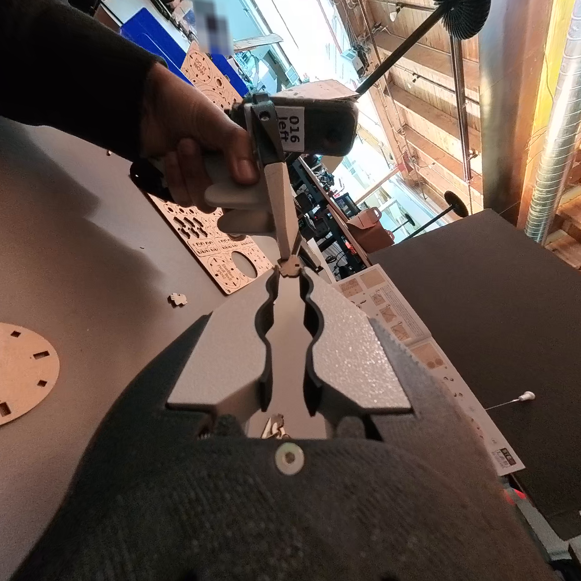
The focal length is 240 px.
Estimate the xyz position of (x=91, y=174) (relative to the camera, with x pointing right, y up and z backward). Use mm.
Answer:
(-198, 115, -243)

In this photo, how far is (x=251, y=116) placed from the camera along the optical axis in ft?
0.606

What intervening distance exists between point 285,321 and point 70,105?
0.319 meters

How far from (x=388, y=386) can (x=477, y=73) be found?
5.185m

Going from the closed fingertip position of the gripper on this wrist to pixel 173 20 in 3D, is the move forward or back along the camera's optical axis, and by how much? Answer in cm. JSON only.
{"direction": "forward", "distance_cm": 109.3}

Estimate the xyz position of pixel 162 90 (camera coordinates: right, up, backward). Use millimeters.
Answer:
(-101, 157, -192)

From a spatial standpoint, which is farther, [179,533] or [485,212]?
[485,212]

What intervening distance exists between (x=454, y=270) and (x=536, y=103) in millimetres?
3502

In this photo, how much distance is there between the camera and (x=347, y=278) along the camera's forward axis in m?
0.510

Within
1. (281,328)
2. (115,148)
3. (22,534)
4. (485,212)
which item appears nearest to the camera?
(22,534)

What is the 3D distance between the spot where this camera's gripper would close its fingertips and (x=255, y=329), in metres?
0.072

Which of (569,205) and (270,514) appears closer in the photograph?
(270,514)

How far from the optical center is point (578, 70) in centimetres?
176.1

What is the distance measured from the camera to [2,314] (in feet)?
0.434

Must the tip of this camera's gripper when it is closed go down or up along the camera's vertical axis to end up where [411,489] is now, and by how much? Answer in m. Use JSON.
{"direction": "down", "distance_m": 0.052}

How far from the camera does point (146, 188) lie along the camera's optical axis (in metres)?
0.205

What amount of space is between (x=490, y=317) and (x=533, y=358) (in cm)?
7.5

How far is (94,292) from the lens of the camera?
17.8 centimetres

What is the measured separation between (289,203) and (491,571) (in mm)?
161

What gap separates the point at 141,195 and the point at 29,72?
120 mm

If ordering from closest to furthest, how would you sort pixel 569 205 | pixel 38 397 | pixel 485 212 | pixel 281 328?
pixel 38 397
pixel 281 328
pixel 485 212
pixel 569 205

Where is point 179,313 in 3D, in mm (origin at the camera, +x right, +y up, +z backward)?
(-104, -22, -227)

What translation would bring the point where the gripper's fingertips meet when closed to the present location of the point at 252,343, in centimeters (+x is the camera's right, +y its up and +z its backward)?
(-1.3, -3.2, 7.0)

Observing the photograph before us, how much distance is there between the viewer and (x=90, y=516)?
4.5 centimetres

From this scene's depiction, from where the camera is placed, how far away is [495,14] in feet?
6.124

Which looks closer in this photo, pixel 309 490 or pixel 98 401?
pixel 309 490

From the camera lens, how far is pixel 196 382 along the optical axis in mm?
69
